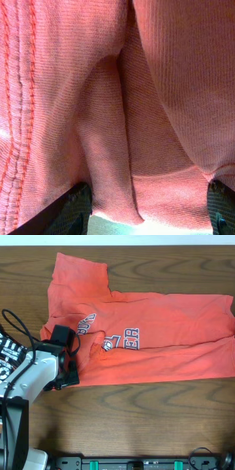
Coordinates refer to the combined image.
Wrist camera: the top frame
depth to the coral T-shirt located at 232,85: 0.07 metres
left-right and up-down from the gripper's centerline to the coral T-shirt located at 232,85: 0.03 metres right / 0.05 metres up
